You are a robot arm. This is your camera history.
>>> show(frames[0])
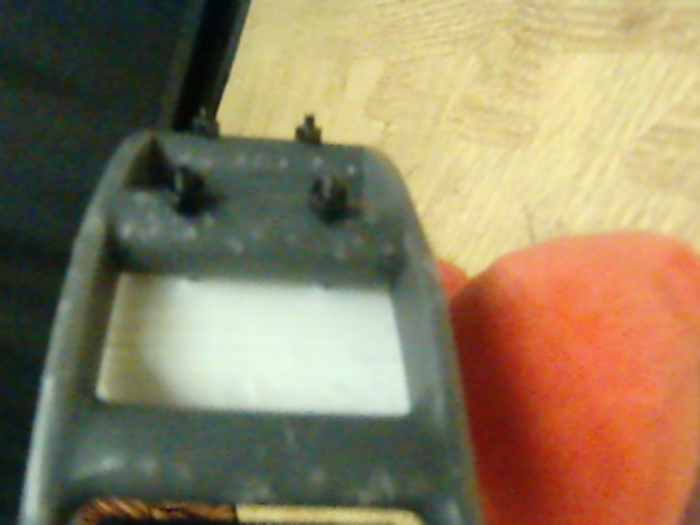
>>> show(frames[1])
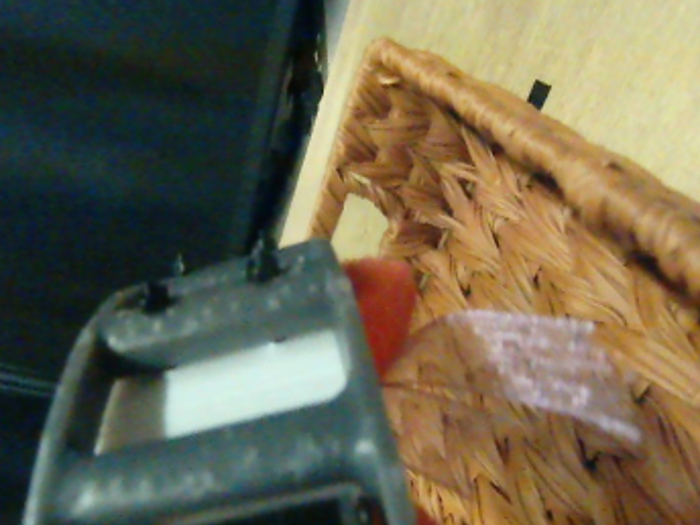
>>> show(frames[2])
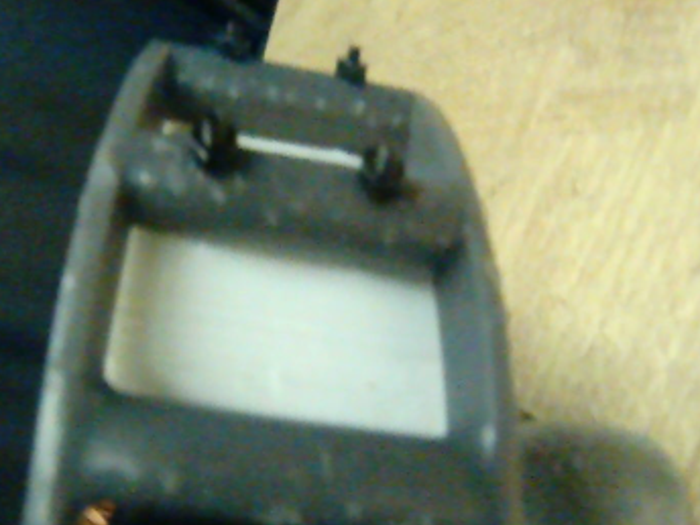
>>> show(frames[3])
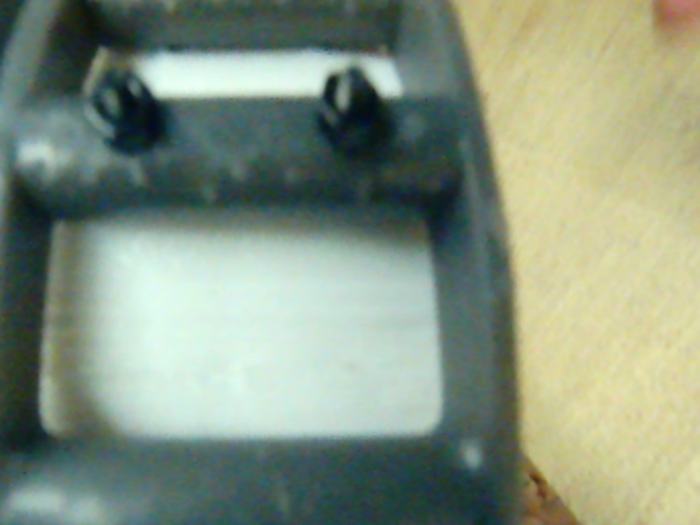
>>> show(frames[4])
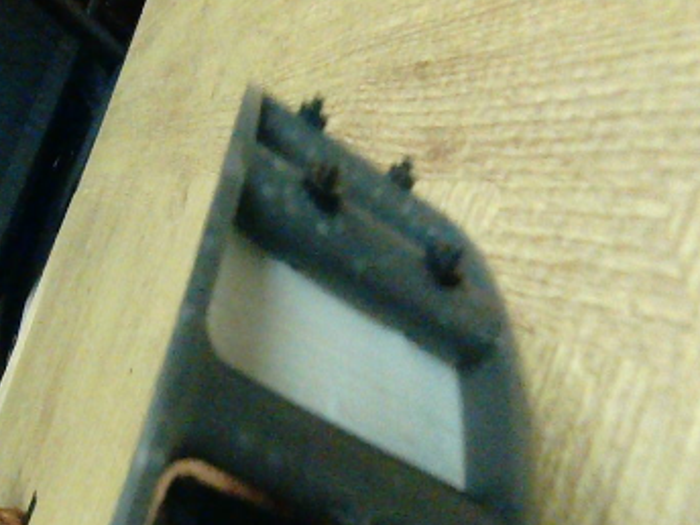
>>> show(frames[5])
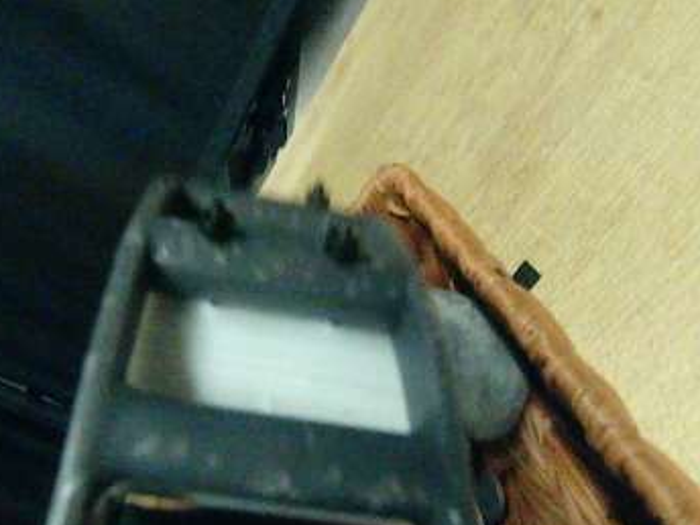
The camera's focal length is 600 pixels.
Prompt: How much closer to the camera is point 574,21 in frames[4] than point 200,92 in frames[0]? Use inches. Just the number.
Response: 24.0

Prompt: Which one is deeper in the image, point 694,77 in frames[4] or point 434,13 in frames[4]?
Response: point 434,13 in frames[4]

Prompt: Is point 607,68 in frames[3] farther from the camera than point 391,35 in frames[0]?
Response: Yes

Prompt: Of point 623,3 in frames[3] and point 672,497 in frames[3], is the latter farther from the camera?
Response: No

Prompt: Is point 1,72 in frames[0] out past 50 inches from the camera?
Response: No

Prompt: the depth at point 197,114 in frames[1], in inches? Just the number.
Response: 23.8

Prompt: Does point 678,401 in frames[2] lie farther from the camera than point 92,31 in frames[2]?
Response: No

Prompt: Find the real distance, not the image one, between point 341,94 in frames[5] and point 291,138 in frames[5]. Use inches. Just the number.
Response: 3.0

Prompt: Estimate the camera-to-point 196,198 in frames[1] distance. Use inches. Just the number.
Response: 24.8

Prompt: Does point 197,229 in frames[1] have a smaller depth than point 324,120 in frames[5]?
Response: No

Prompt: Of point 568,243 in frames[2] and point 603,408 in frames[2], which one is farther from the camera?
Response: point 568,243 in frames[2]

